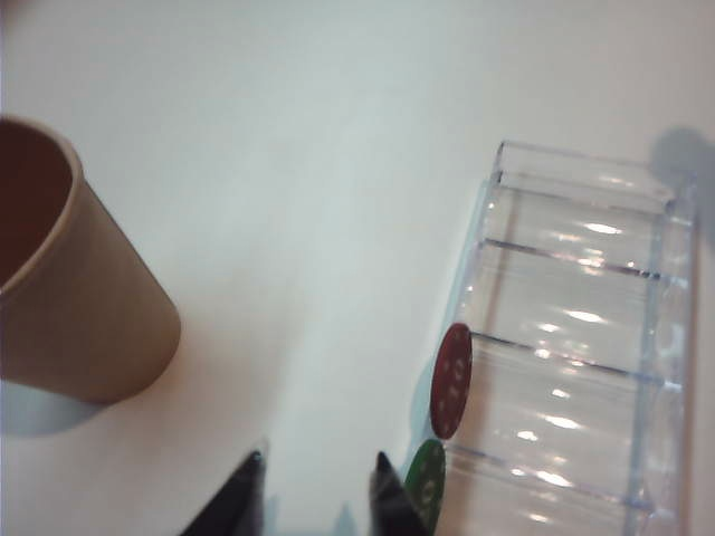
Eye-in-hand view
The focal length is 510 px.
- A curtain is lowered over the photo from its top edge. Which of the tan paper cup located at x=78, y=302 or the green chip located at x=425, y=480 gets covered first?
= the tan paper cup
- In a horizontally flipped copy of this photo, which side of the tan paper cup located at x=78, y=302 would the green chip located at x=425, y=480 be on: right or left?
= left
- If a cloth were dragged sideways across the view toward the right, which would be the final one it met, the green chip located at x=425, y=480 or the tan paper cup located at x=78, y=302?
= the green chip
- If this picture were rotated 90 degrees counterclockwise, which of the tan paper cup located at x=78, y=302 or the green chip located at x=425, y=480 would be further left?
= the tan paper cup
